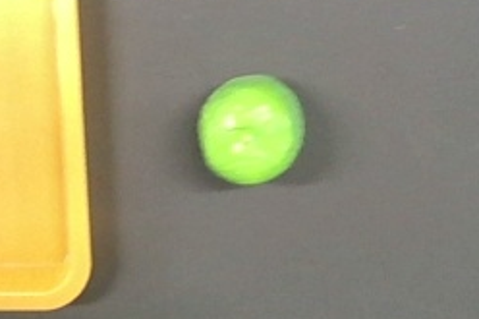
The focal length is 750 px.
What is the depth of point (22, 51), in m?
0.550
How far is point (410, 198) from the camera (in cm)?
55.1
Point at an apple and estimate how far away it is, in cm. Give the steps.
Position in the image: (253, 130)
Endpoints: (241, 76), (262, 184)
Apparent size = sqrt((262 - 241)**2 + (184 - 76)**2) = 110 px
True size ~ 7.3 cm
Depth = focal length * true size / apparent size = 750 * 7.3 / 110 = 49.8 cm
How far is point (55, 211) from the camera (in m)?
0.562
